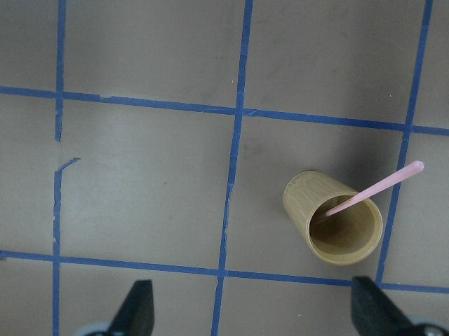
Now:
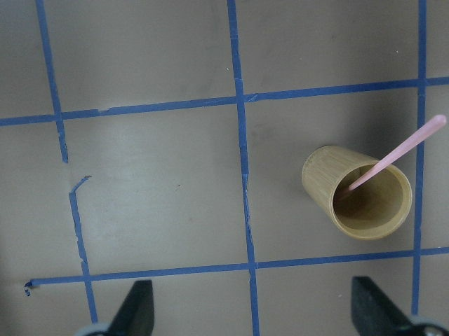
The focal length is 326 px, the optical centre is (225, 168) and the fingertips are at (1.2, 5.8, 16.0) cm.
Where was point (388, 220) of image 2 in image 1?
[357, 250]
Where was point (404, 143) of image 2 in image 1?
[383, 181]
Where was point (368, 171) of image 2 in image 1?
[346, 201]
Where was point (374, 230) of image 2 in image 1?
[342, 257]
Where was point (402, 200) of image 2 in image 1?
[372, 233]
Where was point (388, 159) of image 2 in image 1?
[366, 193]
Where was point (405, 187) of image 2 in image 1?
[377, 222]
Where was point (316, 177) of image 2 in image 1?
[297, 198]
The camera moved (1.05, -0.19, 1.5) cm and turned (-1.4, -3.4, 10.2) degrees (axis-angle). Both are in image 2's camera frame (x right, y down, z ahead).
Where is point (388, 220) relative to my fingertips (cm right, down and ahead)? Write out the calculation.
In image 1: (357, 250)
Lens distortion: small
Without the rotation = (357, 250) rotated by (1.4, 3.4, -10.2) degrees = (391, 217)
Shift in x = 391 − 388 = 3 px, too small to triangulate
Depth ≈ 33.9 cm
Right of the camera = (x − centre x) × depth ÷ focal length = (388 − 225) × 33.9 ÷ 326 = 16.9 cm
Down from the camera = (y − centre y) × depth ÷ focal length = (220 − 168) × 33.9 ÷ 326 = 5.4 cm
Offset = (right, down, depth) − fingertips = (16.9, 5.4, 33.9) − (1.2, 5.8, 16.0) = (15.7, -0.4, 17.9) cm
Is that point where the fingertips would close? no
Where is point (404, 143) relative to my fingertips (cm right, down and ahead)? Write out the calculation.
In image 1: (383, 181)
Lens distortion: small
Without the rotation = (383, 181) rotated by (1.4, 3.4, -10.2) degrees = (407, 143)
Shift in x = 407 − 404 = 3 px, too small to triangulate
Depth ≈ 26.2 cm
Right of the camera = (x − centre x) × depth ÷ focal length = (404 − 225) × 26.2 ÷ 326 = 14.4 cm
Down from the camera = (y − centre y) × depth ÷ focal length = (143 − 168) × 26.2 ÷ 326 = -2.0 cm
Offset = (right, down, depth) − fingertips = (14.4, -2.0, 26.2) − (1.2, 5.8, 16.0) = (13.2, -7.8, 10.2) cm
Is that point where the fingertips would close? no
